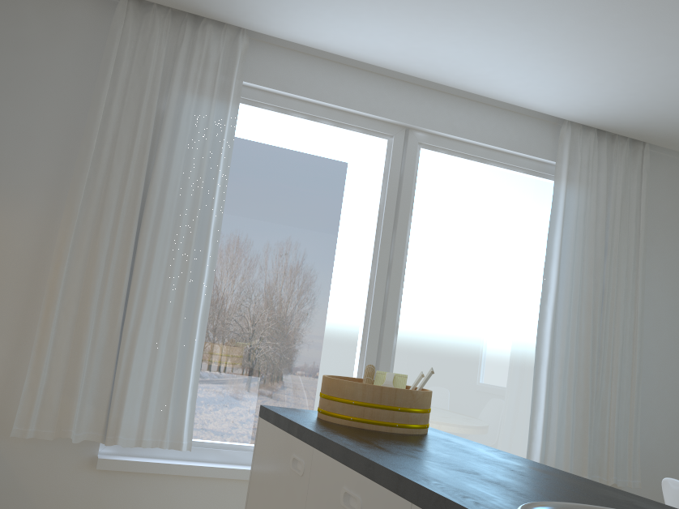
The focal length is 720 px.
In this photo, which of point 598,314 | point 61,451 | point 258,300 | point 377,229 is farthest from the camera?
point 598,314

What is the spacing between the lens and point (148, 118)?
3.43 meters

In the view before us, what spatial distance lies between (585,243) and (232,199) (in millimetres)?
2123

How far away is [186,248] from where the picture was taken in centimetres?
343

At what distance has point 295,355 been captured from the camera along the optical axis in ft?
12.4

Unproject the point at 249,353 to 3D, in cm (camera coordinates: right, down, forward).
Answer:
(-46, 51, 369)

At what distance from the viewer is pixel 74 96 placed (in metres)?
3.38

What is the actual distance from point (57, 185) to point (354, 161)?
61.3 inches

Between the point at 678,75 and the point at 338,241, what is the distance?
74.4 inches

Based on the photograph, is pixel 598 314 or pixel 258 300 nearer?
pixel 258 300

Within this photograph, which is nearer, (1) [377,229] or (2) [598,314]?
(1) [377,229]

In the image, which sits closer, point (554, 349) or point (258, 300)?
point (258, 300)

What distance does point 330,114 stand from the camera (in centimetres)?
391

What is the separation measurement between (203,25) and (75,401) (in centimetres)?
191

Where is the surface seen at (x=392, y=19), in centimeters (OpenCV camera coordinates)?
(25, -109, 328)

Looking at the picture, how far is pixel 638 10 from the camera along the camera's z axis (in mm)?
2912

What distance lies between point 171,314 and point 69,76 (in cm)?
123

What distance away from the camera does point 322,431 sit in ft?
6.70

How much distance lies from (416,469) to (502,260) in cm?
283

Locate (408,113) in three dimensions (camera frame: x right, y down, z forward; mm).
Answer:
(390, -791, 4013)

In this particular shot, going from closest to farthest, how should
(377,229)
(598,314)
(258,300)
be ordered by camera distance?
1. (258,300)
2. (377,229)
3. (598,314)

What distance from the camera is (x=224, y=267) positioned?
12.1ft

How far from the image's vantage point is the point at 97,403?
3.25 metres
